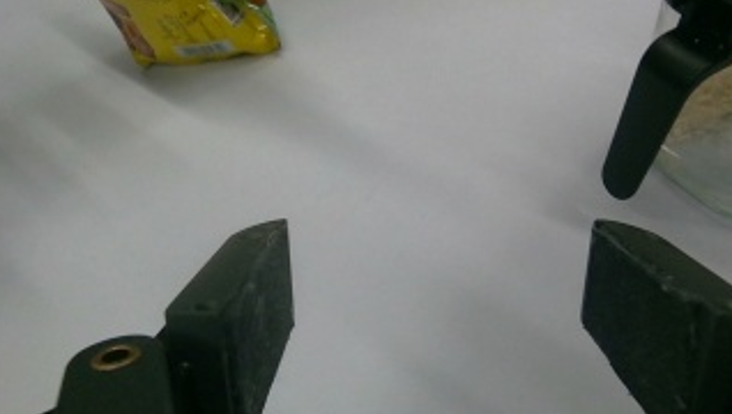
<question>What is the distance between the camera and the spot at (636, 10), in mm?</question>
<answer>264 millimetres.</answer>
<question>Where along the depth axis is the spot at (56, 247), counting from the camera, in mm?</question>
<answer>246 millimetres.</answer>
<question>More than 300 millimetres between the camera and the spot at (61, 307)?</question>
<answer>Nope.</answer>
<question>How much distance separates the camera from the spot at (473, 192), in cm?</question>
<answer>21.4 centimetres.</answer>
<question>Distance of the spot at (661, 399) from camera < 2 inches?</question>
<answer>Nope.</answer>
